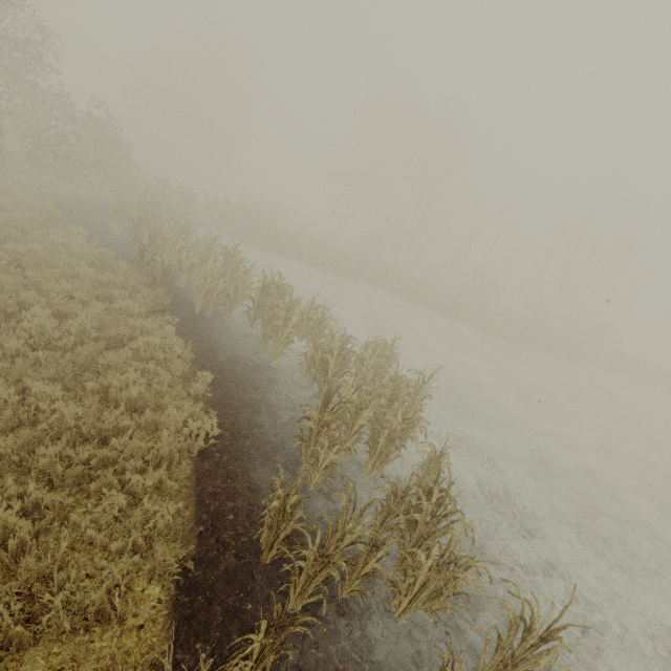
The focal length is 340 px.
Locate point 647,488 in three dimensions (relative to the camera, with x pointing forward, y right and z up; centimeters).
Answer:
(1200, 1116, -546)

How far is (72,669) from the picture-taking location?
323cm

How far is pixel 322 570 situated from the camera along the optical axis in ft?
13.2

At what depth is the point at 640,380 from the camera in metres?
31.0

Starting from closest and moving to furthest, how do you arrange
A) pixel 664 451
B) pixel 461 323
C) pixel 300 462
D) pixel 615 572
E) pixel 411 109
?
1. pixel 300 462
2. pixel 615 572
3. pixel 664 451
4. pixel 461 323
5. pixel 411 109

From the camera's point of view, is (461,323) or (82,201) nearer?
(82,201)

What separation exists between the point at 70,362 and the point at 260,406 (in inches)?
146

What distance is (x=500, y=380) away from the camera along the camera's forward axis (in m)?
16.7

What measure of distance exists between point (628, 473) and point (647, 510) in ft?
7.31

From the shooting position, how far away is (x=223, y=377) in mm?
8297

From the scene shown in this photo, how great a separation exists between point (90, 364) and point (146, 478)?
3.25m

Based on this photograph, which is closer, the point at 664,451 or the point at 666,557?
the point at 666,557

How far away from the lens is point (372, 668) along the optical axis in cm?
416

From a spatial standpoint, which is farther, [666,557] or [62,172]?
[62,172]

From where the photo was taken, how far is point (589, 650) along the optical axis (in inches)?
218

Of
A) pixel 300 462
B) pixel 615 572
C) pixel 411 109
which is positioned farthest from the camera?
pixel 411 109

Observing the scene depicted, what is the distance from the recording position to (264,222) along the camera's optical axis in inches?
909

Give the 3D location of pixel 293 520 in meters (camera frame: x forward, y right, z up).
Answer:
(4.41, -0.56, -2.43)
